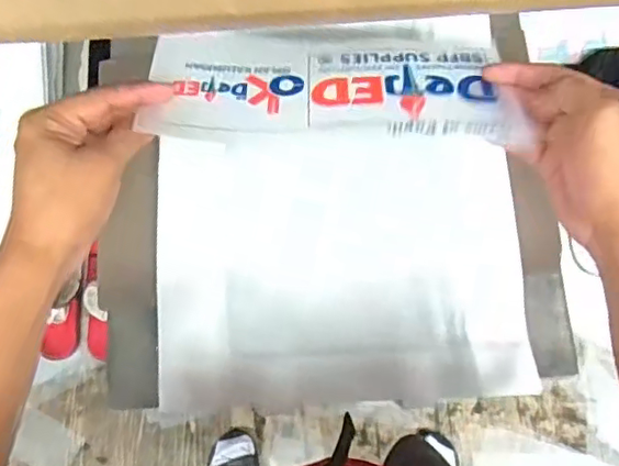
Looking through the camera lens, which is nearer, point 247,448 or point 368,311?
point 368,311

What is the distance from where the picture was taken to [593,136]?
382 millimetres

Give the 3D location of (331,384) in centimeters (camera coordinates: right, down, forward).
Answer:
(1.8, 12.0, 50.9)

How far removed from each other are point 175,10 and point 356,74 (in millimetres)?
293

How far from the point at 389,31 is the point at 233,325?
0.953 feet

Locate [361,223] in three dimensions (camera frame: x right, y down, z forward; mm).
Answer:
(44, -8, 536)

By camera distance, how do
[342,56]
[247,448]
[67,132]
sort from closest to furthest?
[67,132]
[342,56]
[247,448]

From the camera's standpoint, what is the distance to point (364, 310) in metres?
0.520

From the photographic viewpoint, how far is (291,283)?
1.718 ft

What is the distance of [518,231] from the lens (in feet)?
1.736

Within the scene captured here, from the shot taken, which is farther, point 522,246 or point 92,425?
point 92,425

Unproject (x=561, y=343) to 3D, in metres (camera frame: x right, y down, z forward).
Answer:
(0.203, 0.089, 0.515)

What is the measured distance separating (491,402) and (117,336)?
102.0 cm

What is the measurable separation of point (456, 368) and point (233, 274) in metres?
0.192

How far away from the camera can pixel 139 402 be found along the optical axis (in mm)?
505

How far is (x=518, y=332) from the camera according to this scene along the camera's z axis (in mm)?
508

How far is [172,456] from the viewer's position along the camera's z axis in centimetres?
131.8

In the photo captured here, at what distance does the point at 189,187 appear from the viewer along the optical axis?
1.733ft

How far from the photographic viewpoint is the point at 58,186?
38.7cm

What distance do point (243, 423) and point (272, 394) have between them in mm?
874

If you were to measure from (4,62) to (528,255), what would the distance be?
0.676 m

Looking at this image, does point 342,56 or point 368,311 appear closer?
point 342,56

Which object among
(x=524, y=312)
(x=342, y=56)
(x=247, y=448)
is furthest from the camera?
(x=247, y=448)
